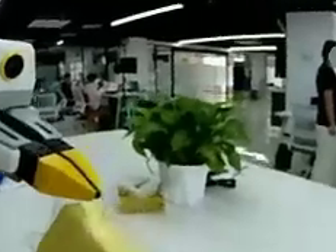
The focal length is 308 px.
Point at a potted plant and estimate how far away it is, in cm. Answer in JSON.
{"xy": [185, 136], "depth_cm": 81.1}
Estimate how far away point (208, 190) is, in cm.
104.4
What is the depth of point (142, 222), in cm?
82.6
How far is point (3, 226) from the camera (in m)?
0.804
